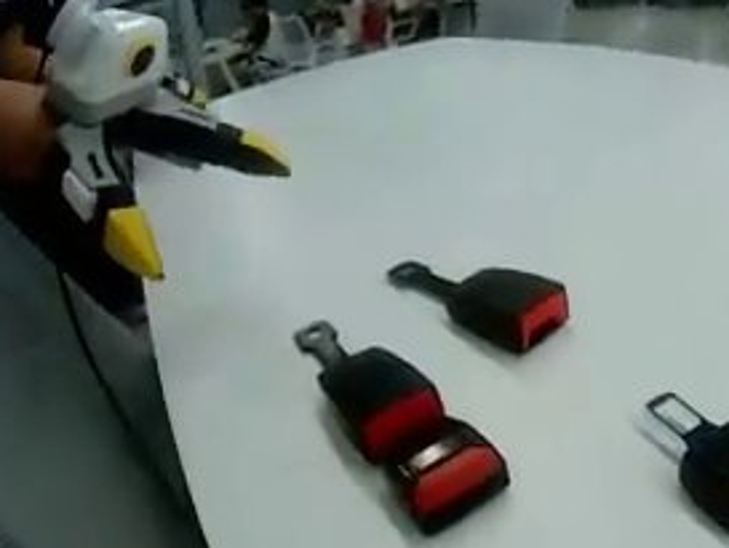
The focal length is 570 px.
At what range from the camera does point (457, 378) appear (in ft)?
1.17

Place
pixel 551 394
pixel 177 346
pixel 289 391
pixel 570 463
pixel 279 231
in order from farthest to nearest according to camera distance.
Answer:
pixel 279 231
pixel 177 346
pixel 289 391
pixel 551 394
pixel 570 463

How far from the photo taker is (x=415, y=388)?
300 millimetres

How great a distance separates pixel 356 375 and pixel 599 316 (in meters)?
0.18

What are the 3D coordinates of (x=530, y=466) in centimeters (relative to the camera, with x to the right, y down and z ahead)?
(8.5, 10.2, 27.7)

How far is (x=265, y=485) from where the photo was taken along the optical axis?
311mm

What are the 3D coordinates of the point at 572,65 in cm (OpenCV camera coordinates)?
(43.9, -48.6, 116.3)

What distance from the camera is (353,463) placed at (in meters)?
0.31

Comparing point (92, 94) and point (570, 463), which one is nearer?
point (570, 463)

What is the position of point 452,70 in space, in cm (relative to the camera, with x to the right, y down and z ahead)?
(18.5, -48.7, 128.5)

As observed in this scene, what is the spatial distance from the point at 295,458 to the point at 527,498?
14.0 centimetres

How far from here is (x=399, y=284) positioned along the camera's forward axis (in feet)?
1.54

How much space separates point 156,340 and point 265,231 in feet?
0.65

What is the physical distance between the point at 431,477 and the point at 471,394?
0.10m

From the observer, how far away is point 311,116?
1.12 meters

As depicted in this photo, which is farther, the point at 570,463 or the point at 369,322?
the point at 369,322

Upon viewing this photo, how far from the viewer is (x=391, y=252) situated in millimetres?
520

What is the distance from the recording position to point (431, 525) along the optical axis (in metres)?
0.25

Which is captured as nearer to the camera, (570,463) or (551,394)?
(570,463)

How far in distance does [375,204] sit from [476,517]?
0.42 meters

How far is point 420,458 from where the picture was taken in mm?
261

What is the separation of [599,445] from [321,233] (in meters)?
0.38

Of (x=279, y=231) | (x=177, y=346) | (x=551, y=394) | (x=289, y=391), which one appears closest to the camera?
(x=551, y=394)
